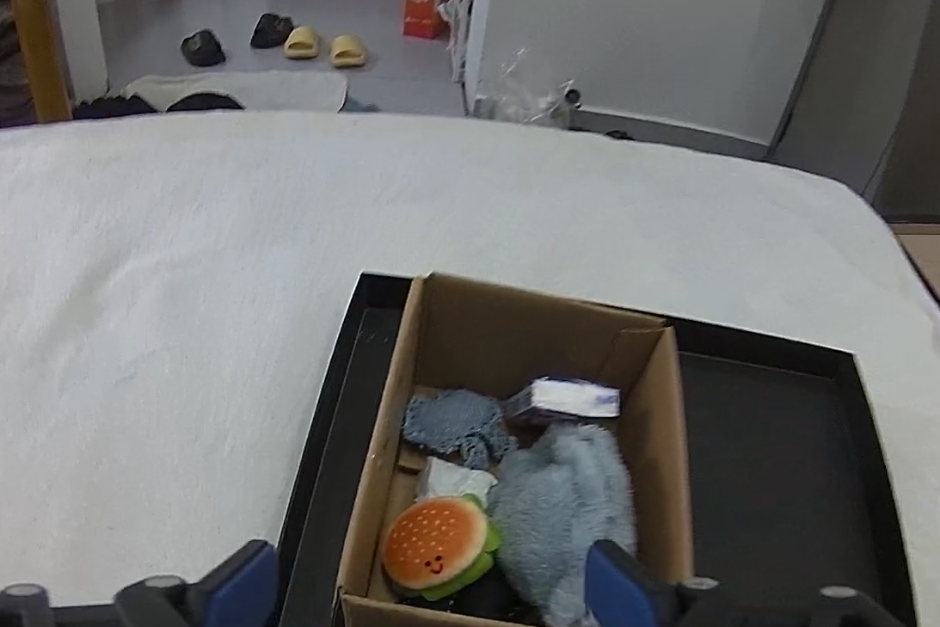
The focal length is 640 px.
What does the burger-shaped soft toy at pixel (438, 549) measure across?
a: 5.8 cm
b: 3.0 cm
a: 5.8 cm
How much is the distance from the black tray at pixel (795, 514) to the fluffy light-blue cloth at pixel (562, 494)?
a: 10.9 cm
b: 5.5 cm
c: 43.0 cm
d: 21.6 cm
d: 21.6 cm
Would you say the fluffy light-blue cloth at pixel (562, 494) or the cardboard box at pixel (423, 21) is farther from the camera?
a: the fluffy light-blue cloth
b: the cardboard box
b: the cardboard box
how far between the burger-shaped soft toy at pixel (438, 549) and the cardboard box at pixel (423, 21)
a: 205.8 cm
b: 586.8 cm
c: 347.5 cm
a: 205.8 cm
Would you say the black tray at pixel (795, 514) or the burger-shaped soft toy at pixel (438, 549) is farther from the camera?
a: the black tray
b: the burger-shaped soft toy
a: the black tray
